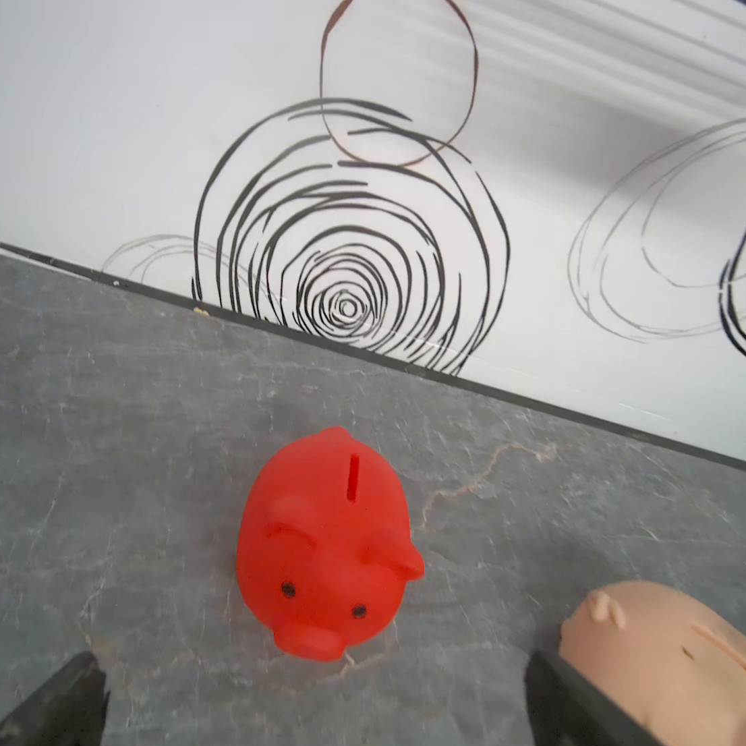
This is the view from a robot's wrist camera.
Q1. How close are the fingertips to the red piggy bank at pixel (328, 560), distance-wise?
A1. Approximately 12.8 cm.

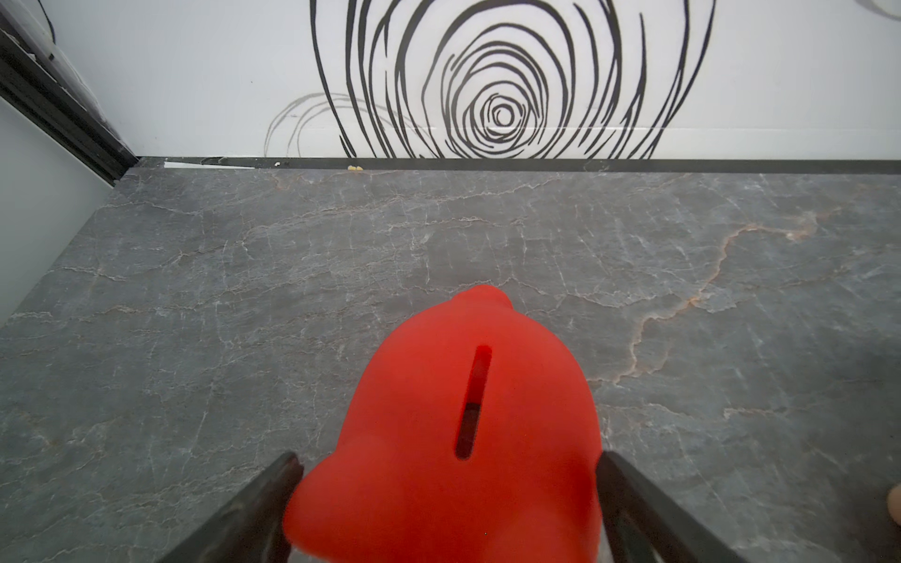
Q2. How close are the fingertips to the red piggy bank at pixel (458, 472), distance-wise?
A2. Approximately 0.9 cm.

